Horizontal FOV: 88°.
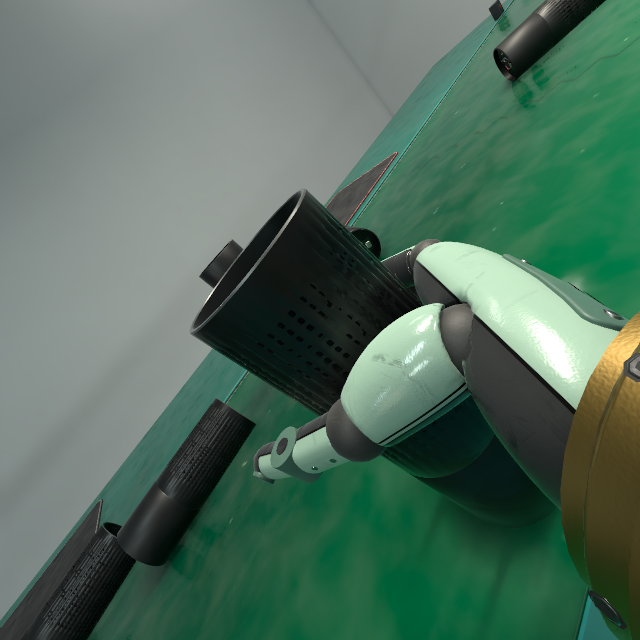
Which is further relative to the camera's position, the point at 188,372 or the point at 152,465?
the point at 188,372

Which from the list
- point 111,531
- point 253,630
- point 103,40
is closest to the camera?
point 253,630

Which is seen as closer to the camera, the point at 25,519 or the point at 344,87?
the point at 25,519

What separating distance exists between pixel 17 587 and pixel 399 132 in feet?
8.017

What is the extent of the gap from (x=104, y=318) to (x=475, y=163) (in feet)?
6.004

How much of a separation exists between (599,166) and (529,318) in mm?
302

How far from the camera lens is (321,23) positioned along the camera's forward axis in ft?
7.946

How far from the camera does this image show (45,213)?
1.591 meters

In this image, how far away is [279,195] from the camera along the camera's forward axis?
86.80 inches

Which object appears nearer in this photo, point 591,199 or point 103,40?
point 591,199

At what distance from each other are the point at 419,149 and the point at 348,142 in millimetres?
2067

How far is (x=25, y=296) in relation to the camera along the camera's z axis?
1544mm

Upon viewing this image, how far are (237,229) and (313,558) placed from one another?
203.8 centimetres

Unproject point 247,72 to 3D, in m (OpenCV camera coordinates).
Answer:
(-0.469, -1.600, 2.125)

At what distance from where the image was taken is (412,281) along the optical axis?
125 millimetres

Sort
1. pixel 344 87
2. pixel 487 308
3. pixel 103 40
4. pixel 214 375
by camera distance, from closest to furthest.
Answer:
pixel 487 308 → pixel 214 375 → pixel 103 40 → pixel 344 87

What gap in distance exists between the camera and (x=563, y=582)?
0.421ft

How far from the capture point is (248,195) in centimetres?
209.8

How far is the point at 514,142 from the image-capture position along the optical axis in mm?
399

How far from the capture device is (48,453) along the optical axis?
61.58 inches

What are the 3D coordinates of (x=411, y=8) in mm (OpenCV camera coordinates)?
(580, -1975, 2084)

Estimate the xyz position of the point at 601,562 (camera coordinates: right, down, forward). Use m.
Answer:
(0.033, 0.028, 0.038)

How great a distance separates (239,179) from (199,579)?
2139 millimetres
